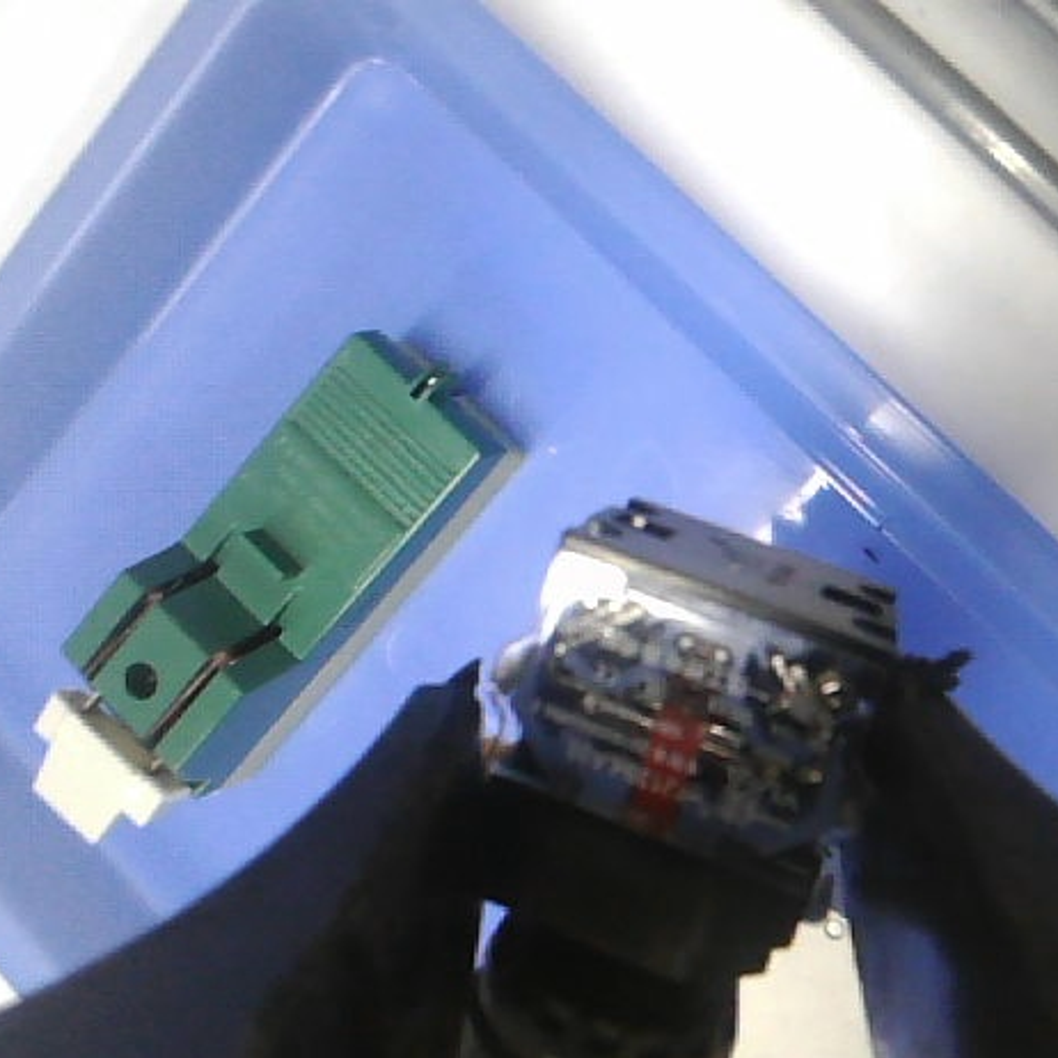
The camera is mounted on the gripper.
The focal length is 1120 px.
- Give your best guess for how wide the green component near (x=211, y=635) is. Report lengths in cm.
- 4.4cm
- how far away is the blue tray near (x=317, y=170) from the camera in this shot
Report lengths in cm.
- 29.0cm
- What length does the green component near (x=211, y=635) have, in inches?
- 4.2in
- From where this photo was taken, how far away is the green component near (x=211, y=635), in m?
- 0.255m
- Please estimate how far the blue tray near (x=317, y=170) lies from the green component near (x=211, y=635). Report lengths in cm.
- 12.1cm
